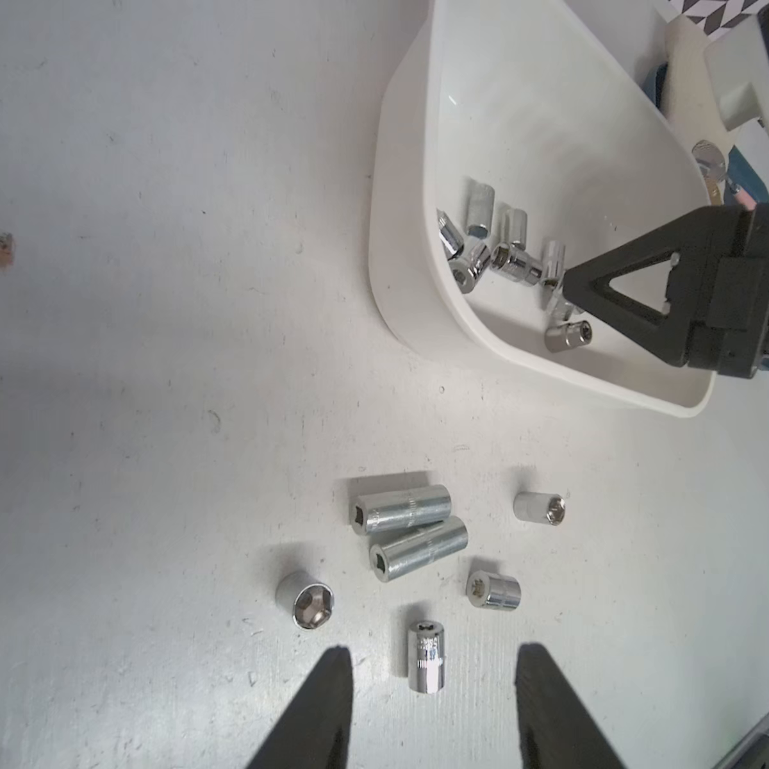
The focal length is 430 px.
(1) If the short socket at pixel (537,508) and the silver socket at pixel (388,511) were packed in a box in reverse order from how the photo shows them, which side would the short socket at pixel (537,508) be on, left or right?
Solution: Left.
(2) Seen from the camera, in which direction would pushing the silver socket at pixel (388,511) sideways first bring it nearer to the short socket at pixel (537,508): right or left?
Solution: Right.
